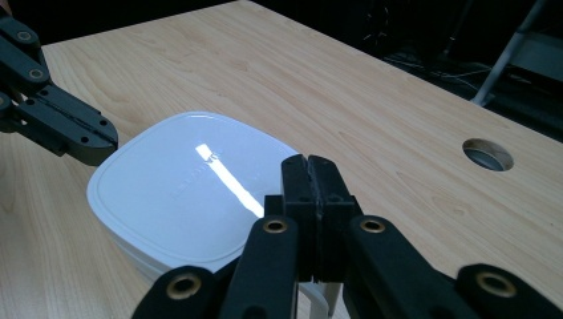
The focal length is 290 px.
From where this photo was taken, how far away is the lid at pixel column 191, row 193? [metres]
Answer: The depth is 0.10 metres.
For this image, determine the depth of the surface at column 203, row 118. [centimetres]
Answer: I'd say 14 centimetres.
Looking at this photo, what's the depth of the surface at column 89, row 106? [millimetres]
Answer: Around 144 millimetres.
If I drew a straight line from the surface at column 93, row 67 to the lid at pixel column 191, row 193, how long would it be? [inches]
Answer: Close to 16 inches.
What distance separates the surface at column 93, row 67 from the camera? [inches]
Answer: Looks like 16 inches.
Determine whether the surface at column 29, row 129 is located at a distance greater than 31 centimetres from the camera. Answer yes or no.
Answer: no
